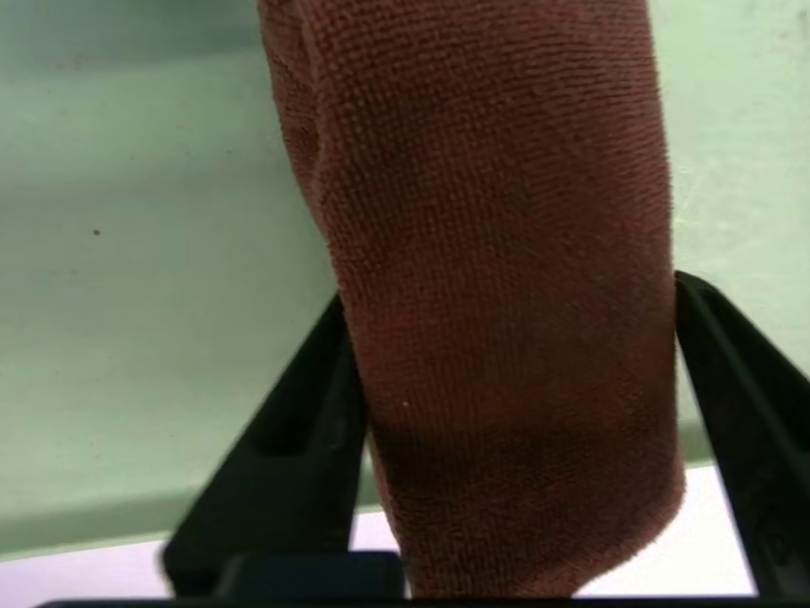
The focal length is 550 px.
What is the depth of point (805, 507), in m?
0.07
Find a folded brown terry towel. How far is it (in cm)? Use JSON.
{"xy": [500, 296], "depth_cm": 9.2}
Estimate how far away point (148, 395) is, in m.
0.16
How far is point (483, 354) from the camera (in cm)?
9.4
